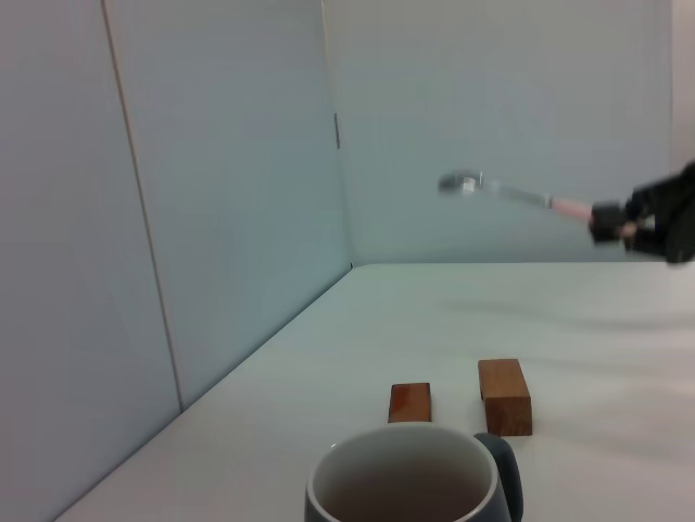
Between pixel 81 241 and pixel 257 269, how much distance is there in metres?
0.23

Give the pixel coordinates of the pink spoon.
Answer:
(522, 195)

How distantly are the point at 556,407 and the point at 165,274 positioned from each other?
31.2 centimetres

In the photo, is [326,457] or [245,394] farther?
[245,394]

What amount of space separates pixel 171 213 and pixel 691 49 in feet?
1.91

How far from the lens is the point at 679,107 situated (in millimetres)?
746

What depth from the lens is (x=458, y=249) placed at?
85.6cm

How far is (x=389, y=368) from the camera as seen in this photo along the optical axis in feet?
1.88

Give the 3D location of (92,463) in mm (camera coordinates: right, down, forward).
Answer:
(-167, 135, 452)

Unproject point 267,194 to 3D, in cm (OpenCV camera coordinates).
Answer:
(-7.5, -7.2, 68.2)

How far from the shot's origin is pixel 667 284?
2.241 ft

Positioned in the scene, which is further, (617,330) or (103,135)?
(617,330)

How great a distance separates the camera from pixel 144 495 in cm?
43.4

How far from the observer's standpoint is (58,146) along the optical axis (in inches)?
16.84

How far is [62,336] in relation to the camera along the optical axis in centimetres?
43.0

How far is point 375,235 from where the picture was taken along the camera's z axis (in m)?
0.88

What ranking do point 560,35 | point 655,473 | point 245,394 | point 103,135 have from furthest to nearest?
point 560,35
point 245,394
point 103,135
point 655,473

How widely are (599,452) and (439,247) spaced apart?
1.535ft
